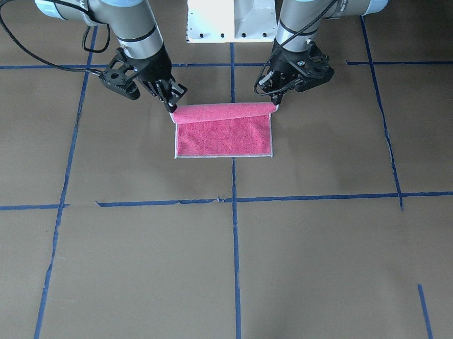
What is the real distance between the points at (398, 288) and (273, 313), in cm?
27.5
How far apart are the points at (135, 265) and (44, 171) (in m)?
0.330
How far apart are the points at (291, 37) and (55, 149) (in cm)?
63.2
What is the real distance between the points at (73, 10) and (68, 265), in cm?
51.7
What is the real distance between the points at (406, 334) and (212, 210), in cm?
48.8
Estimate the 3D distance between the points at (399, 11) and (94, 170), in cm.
100.6
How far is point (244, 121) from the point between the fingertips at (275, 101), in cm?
10.7
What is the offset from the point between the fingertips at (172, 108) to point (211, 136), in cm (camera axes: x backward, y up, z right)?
-6.7, -6.1, 8.2
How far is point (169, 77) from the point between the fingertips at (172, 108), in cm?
12.8
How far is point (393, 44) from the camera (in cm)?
105.9
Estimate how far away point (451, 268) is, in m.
0.786
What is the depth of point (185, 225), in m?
0.806
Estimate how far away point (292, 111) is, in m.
0.941
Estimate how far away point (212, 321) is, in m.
0.726
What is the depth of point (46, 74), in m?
0.960
